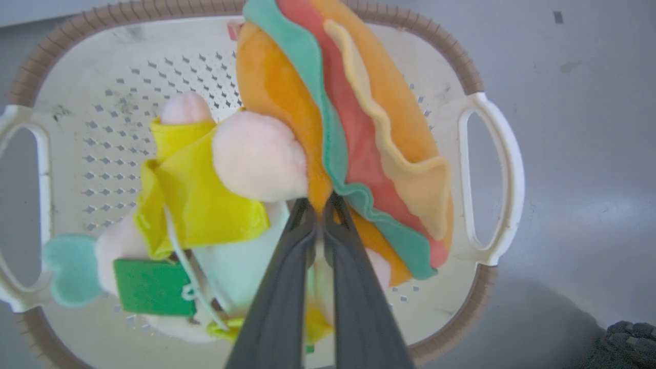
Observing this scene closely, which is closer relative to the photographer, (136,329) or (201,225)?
(201,225)

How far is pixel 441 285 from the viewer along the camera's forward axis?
18.6 centimetres

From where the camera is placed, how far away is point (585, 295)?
1.120ft

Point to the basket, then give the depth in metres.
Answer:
(493, 169), 0.337 metres

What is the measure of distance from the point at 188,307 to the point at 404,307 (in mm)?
156

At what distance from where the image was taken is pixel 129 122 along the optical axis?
8.92 inches

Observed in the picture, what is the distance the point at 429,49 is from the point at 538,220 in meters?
0.319

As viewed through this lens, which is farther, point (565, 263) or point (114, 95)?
point (565, 263)

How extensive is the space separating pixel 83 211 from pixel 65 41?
0.388 ft

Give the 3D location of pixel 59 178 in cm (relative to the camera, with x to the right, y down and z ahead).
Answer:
(-18.4, 0.0, 16.6)

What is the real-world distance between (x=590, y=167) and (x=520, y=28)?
0.751ft

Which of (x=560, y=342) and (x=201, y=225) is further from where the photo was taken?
(x=560, y=342)

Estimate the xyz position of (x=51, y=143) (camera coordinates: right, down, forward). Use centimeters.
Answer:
(-18.4, -2.4, 16.1)

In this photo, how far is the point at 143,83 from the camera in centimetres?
20.8

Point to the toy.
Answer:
(369, 118)

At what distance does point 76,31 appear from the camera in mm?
144

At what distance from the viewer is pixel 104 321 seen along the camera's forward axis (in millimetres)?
170

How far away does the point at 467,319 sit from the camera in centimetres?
15.8

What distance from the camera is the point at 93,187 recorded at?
0.634 feet
